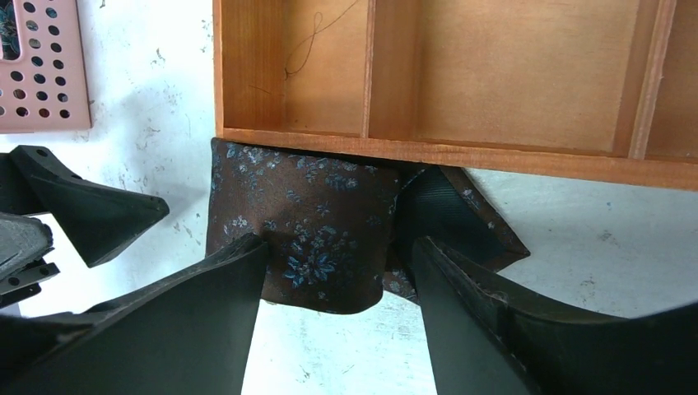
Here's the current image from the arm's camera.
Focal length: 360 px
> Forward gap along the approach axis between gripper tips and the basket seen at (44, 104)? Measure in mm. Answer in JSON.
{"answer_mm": 185}
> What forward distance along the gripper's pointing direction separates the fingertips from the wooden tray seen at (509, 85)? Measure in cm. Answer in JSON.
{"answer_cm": 5}
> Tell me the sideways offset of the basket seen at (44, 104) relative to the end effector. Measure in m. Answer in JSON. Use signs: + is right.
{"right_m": -0.27}
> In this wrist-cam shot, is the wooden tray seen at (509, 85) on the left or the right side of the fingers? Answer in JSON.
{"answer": "right"}
